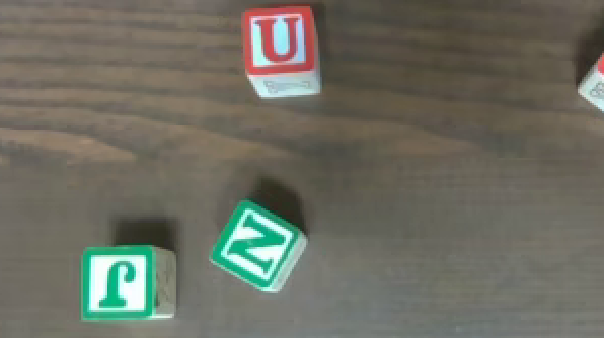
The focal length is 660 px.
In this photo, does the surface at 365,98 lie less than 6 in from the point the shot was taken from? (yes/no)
no

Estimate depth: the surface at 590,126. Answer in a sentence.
The z-distance from the camera to the surface at 590,126 is 11.8 in.

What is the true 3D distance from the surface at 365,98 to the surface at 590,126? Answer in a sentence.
The surface at 365,98 and the surface at 590,126 are 4.2 in apart.

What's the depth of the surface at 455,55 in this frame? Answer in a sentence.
The surface at 455,55 is at a depth of 12.4 in.

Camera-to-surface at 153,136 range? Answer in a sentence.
The distance between the camera and the surface at 153,136 comes out to 12.8 in.

